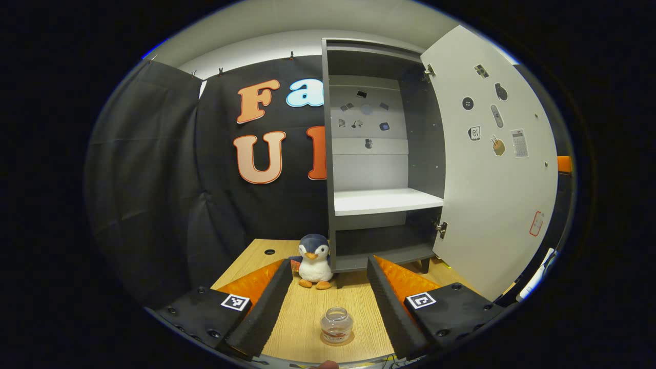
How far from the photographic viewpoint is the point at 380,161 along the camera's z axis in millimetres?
671

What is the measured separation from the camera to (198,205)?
2.426 ft

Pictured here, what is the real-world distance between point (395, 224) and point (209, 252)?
3.503 feet

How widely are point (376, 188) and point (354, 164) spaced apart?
5.97 inches

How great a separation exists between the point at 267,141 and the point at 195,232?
0.740 metres

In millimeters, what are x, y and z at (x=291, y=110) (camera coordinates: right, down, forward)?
(-195, -484, 813)

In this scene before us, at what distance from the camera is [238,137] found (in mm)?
826

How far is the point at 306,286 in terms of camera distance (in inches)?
18.95

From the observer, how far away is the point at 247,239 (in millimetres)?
965

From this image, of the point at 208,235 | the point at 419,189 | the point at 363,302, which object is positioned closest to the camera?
the point at 363,302

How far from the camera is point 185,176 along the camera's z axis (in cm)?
67.6

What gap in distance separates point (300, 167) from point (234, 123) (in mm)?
528

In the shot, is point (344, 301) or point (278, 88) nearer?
point (344, 301)

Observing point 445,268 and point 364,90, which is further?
point 364,90

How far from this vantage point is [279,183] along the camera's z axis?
0.861 metres

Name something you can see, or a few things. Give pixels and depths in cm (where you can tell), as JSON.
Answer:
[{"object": "square black-and-white coded marker", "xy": [235, 302]}, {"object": "red-outlined label", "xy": [536, 223]}, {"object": "open cabinet door", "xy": [492, 168]}, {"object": "grey cabinet", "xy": [366, 123], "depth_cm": 65.1}]

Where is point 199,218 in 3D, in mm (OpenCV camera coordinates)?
(-746, 209, 728)

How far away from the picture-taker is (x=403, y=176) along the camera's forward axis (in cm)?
67.8
